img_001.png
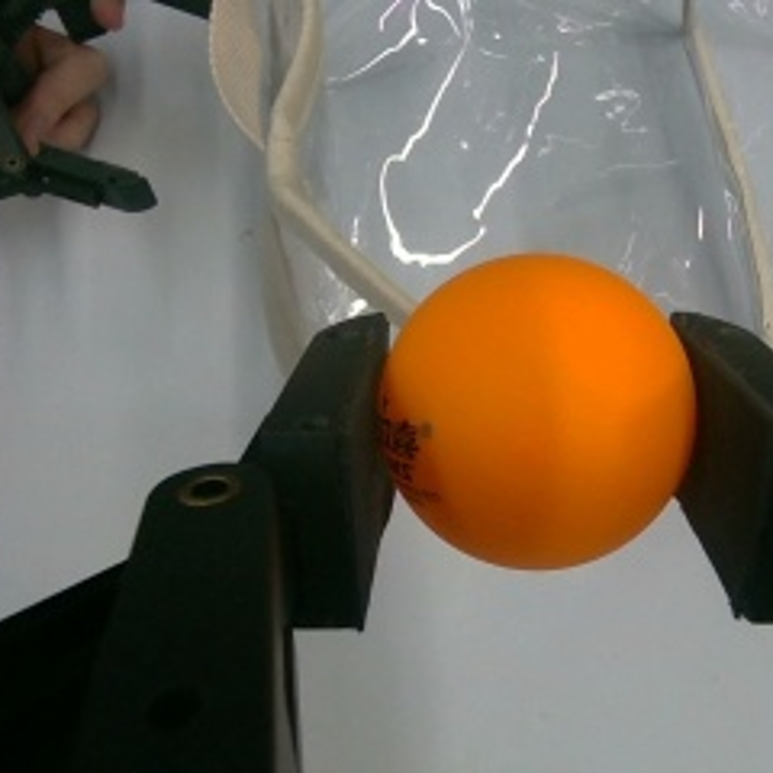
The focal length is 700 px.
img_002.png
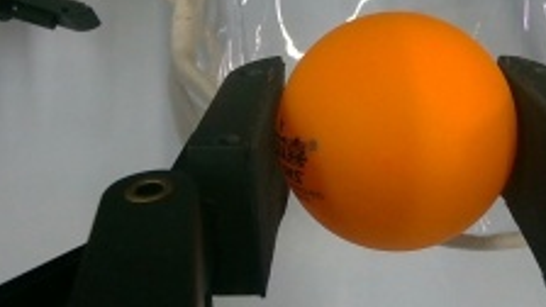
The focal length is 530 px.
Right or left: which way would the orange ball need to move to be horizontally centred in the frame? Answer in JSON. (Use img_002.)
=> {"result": "left"}
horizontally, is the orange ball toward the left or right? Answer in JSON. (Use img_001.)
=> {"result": "right"}
